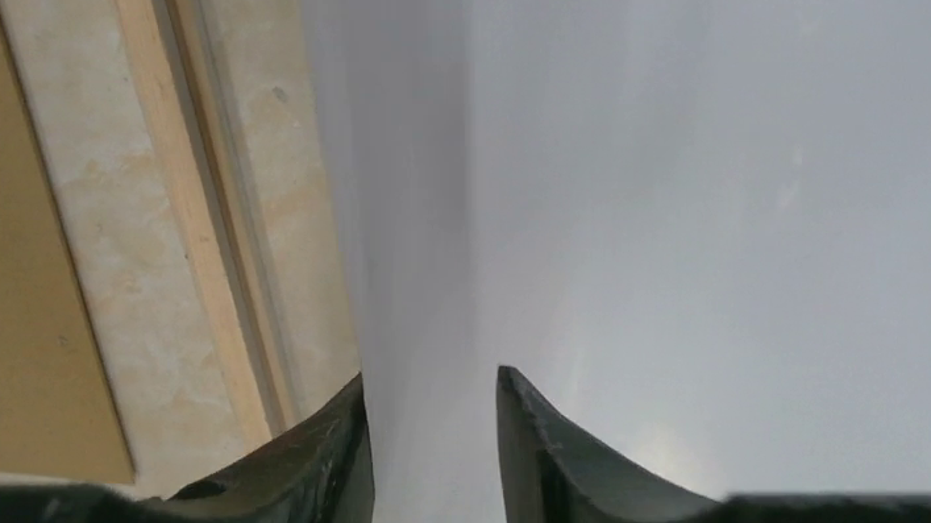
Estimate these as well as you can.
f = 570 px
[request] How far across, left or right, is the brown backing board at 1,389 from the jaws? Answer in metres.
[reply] Roughly 0.222 m to the left for the brown backing board at 1,389.
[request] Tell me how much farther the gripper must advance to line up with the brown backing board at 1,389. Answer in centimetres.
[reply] Around 6.7 cm to go.
